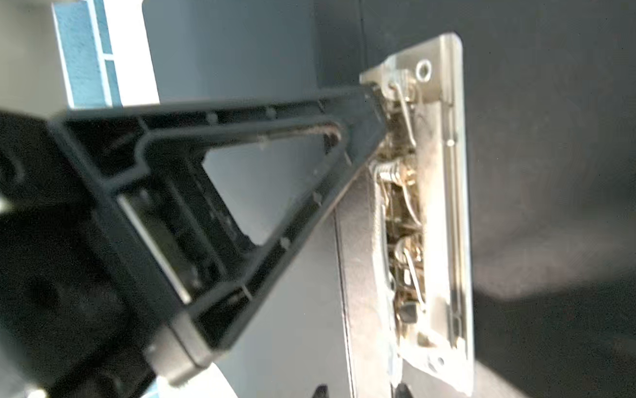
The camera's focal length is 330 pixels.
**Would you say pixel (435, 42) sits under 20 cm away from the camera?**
Yes.

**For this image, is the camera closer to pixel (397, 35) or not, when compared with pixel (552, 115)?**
No.

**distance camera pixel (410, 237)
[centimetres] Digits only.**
10.2

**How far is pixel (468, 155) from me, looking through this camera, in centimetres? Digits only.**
8.6

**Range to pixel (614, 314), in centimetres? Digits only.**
6.5

